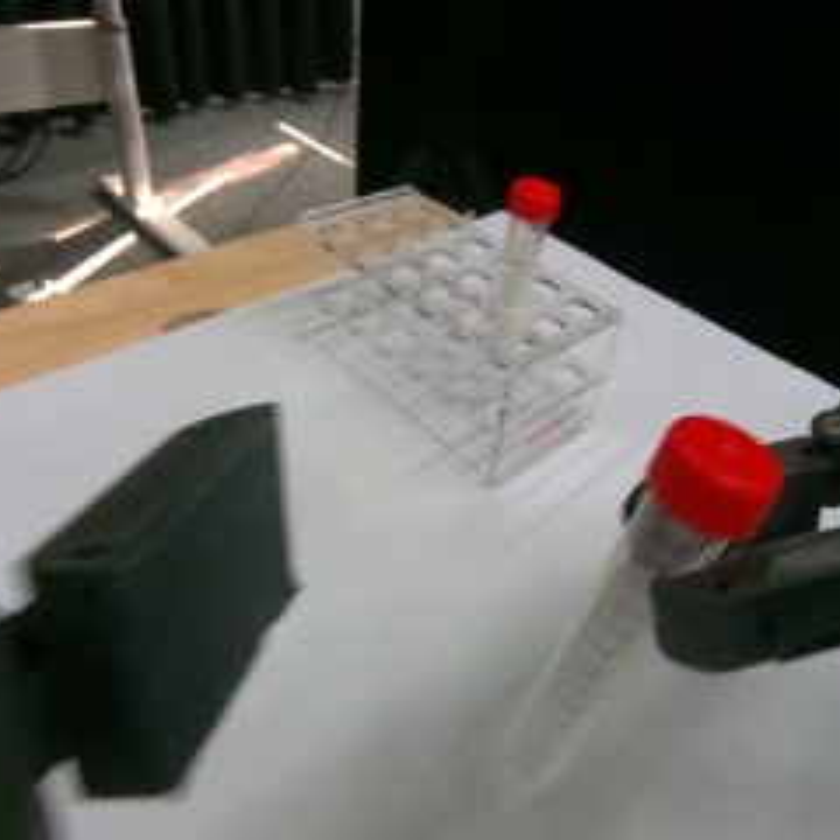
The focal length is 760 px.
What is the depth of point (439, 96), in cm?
143.3
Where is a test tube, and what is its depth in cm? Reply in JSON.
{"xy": [537, 197], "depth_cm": 32.2}
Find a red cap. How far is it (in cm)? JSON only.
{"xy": [715, 474], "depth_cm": 12.1}
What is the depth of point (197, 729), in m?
0.080
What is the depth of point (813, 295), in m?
1.022
